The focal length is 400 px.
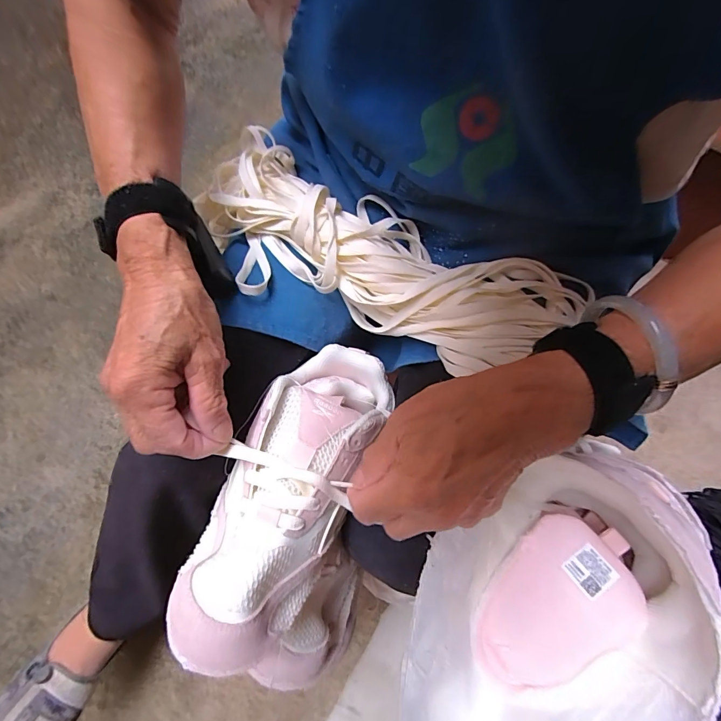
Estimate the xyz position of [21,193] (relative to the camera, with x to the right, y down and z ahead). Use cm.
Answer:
(-77.0, -38.0, 89.9)

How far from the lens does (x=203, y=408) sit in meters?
0.243

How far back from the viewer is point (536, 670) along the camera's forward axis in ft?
0.785

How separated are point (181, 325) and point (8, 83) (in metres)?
1.373

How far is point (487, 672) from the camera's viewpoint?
24.3 centimetres

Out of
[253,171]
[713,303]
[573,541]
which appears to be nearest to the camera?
[713,303]

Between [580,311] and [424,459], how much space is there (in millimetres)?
184

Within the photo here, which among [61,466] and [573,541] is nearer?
[573,541]

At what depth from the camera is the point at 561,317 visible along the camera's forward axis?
11.91 inches

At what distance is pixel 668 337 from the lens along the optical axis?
0.627ft

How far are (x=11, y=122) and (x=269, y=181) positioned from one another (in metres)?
1.136

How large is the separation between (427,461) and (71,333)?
82.0 centimetres

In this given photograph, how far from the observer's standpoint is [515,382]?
20.1 centimetres

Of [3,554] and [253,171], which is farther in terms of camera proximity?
[3,554]

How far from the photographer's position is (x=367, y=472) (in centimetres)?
24.4

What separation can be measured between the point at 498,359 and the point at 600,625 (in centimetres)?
18.0

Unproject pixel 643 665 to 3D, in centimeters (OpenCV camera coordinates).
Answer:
(16.9, 18.2, 23.6)

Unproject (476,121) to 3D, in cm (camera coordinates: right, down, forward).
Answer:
(7.4, -15.2, 25.2)

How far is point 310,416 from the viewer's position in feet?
0.926

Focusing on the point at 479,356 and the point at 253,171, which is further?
the point at 253,171

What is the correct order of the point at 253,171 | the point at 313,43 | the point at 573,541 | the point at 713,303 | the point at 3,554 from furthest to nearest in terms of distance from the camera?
the point at 3,554 → the point at 253,171 → the point at 573,541 → the point at 313,43 → the point at 713,303

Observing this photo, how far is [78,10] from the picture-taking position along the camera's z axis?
0.246 metres

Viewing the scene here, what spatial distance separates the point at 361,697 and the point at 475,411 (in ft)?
1.813
